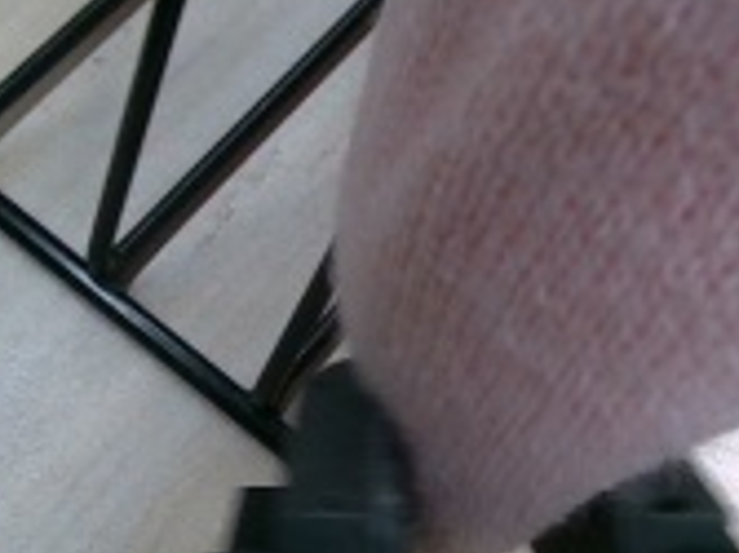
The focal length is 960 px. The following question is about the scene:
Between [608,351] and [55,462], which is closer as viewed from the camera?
[608,351]

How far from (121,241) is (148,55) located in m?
0.035

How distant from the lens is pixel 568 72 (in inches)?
1.92

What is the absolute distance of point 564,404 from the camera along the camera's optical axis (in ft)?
0.204

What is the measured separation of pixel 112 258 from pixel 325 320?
3.3 cm

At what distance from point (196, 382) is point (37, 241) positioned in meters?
0.033

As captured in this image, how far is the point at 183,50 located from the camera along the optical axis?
16.6cm

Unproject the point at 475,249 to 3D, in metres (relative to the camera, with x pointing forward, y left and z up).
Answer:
(0.059, -0.006, 0.002)

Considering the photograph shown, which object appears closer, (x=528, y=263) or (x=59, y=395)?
(x=528, y=263)

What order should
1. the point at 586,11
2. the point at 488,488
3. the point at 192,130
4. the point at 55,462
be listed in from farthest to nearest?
the point at 192,130 → the point at 55,462 → the point at 488,488 → the point at 586,11

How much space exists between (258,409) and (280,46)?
0.210 feet

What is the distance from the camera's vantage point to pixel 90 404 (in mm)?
142

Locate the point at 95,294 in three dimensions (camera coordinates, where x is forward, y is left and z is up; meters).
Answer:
(0.146, 0.041, -0.003)

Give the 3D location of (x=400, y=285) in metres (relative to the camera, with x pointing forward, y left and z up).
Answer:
(0.066, -0.002, -0.001)

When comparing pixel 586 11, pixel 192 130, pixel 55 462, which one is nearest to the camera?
pixel 586 11

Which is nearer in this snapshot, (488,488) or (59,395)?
(488,488)

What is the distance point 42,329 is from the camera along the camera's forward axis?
0.477 feet

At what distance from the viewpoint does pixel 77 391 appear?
143 mm

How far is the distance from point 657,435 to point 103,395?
0.101 meters

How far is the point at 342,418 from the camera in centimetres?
8.4

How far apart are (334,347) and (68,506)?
4.6 cm

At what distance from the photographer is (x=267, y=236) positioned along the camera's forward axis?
0.155m

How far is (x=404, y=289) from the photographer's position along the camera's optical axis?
66 millimetres
